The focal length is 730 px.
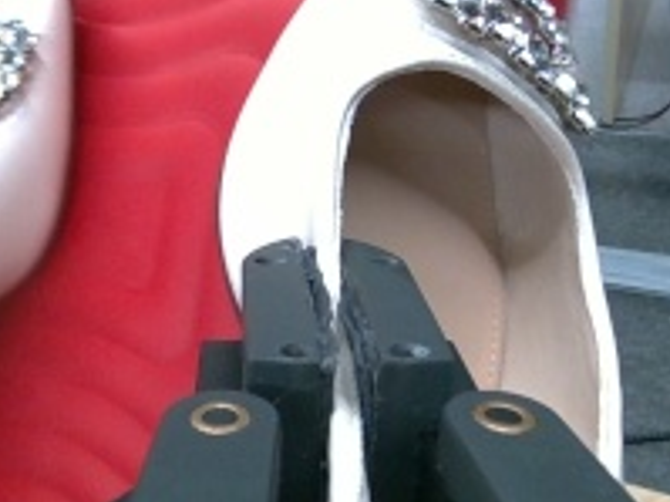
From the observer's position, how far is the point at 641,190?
1.50 metres

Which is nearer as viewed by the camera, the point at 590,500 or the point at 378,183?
the point at 590,500

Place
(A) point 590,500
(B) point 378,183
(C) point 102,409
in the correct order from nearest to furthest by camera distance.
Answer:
(A) point 590,500
(B) point 378,183
(C) point 102,409

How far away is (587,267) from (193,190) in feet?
0.45

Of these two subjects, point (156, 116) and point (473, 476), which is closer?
point (473, 476)

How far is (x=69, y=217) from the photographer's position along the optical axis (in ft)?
0.83

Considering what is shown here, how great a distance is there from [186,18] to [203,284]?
0.09m

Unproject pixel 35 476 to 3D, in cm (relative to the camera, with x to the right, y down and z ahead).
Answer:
(-10.4, 7.9, 24.4)

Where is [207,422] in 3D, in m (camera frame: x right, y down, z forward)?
(-0.013, 0.017, 0.072)

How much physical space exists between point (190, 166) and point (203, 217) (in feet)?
0.06

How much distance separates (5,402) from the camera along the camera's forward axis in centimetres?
25.5

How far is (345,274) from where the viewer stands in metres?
0.10

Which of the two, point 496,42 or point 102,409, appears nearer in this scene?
point 496,42

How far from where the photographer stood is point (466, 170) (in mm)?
167

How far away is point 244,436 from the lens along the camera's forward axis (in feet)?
0.23

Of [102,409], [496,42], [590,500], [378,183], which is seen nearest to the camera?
[590,500]

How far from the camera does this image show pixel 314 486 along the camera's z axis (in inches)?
3.22

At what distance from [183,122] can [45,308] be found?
8.4 cm

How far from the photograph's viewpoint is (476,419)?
0.07 m

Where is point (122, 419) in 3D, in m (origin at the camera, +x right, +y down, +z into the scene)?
(-0.070, 0.055, 0.233)

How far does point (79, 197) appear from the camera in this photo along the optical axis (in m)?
0.25

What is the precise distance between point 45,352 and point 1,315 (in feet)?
0.09
